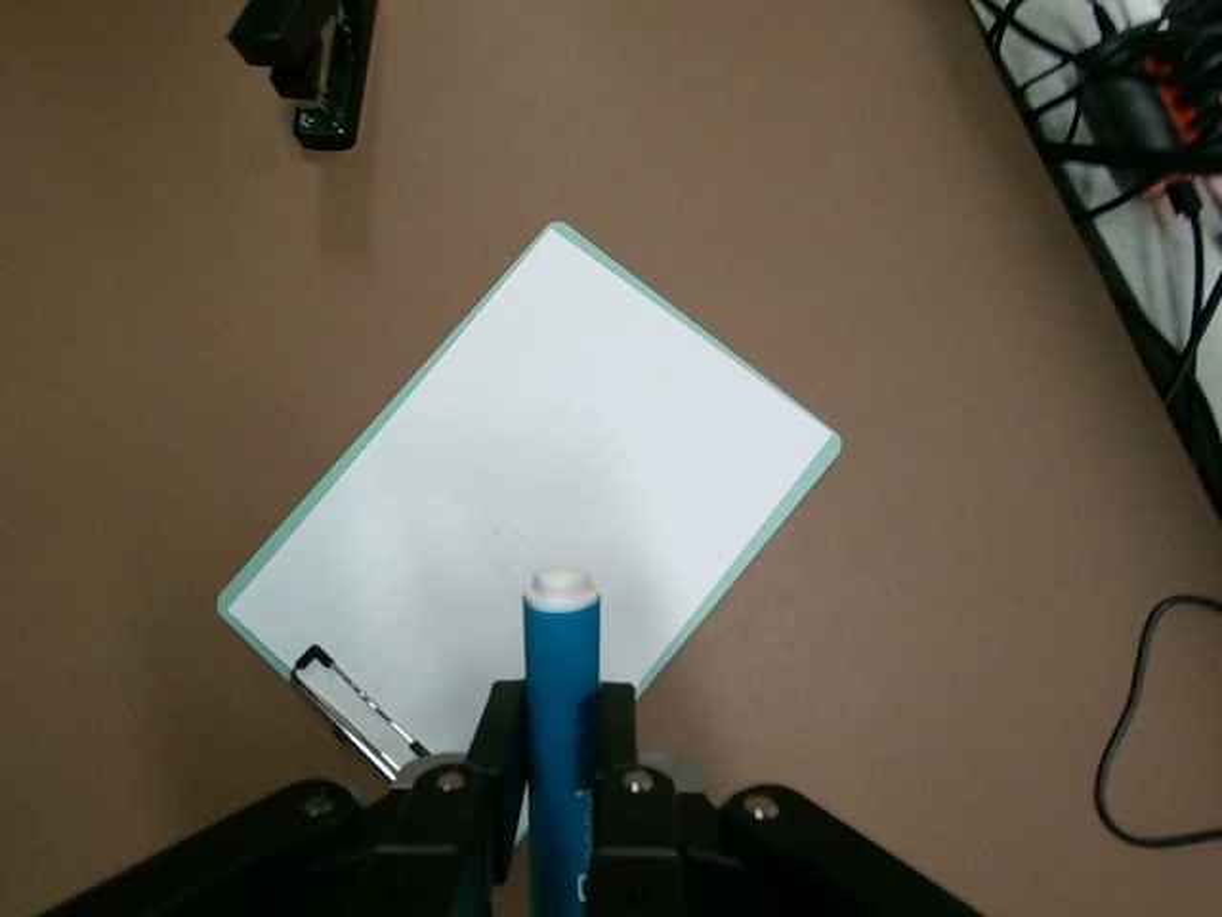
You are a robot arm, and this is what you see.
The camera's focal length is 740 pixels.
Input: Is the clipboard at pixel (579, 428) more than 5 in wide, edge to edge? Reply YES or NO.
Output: YES
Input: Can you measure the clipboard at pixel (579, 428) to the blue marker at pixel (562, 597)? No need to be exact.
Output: about 29 cm
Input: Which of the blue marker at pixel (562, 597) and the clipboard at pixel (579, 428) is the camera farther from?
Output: the clipboard
